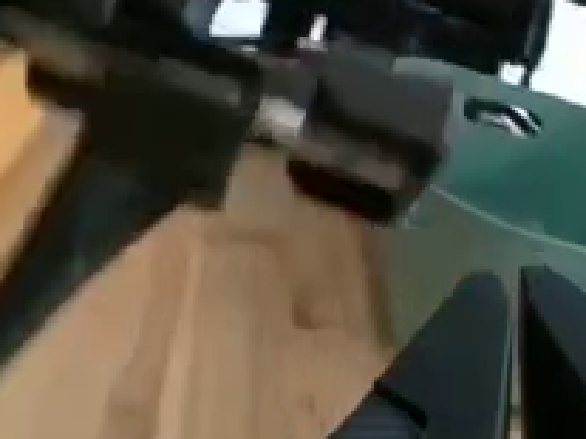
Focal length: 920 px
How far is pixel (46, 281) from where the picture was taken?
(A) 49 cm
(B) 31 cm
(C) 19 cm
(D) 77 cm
(C)

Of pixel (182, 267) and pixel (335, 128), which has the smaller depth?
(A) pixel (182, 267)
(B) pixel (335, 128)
(B)

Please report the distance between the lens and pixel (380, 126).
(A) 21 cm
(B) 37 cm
(A)

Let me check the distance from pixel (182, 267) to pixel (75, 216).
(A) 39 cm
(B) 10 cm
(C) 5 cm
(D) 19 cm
(D)

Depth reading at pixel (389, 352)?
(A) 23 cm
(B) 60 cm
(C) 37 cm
(C)

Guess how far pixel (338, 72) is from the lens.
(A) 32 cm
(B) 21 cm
(B)

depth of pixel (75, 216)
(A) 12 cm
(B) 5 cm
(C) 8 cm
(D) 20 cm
(D)

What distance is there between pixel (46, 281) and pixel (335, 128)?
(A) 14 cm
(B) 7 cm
(B)

